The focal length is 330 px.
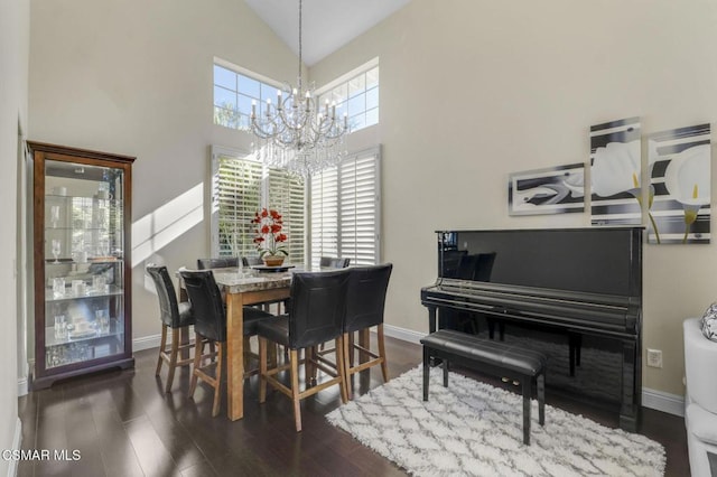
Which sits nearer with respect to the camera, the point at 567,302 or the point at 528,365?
the point at 528,365

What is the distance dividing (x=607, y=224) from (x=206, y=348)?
405cm

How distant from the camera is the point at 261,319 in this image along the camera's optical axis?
109 inches

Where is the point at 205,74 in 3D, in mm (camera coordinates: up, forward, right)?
(2046, 4156, -1907)

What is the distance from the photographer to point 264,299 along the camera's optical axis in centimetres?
251

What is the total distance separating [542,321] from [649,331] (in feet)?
2.67

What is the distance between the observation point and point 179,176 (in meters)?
3.93

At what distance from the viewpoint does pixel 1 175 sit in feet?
4.56

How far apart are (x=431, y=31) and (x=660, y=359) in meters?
3.75

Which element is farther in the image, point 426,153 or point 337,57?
point 337,57

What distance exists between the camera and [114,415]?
2332mm

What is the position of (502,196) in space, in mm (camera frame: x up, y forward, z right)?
(403, 3195, 1380)

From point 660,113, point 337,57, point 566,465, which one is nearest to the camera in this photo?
point 566,465

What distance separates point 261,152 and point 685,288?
4.59 m

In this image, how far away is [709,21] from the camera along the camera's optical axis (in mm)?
2211

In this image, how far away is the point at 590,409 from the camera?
93.5 inches

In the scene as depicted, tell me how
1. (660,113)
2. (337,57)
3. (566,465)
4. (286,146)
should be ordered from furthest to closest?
(337,57)
(286,146)
(660,113)
(566,465)

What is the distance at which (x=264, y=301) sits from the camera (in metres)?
2.53

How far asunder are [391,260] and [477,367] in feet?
6.85

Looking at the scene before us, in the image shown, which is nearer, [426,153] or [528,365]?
[528,365]

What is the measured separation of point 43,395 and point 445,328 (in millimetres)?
3389

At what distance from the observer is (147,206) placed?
369cm

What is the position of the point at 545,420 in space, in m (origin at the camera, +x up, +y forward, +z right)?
(-1.21, 2.22, 1.24)
